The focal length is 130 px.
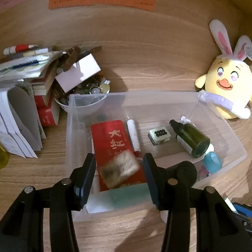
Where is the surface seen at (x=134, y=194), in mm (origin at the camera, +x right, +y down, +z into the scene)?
(10, 73, 124)

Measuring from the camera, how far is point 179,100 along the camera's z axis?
0.23 m

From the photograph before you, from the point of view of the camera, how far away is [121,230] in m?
0.13

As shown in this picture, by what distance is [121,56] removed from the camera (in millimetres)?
257

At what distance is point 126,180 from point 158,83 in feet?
0.91

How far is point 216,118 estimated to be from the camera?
207mm

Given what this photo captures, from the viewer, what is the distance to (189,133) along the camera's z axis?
20.1cm

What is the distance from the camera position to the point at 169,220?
49 mm

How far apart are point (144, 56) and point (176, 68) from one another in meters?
0.10

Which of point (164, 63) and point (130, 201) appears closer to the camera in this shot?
point (130, 201)

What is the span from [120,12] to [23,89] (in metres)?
0.22

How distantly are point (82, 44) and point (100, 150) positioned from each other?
20.6 centimetres

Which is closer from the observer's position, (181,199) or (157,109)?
(181,199)

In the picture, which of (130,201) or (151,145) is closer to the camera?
(130,201)

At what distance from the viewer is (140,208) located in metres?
0.10

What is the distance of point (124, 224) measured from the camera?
13.8cm

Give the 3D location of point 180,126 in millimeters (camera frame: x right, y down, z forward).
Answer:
(99, 1, 225)
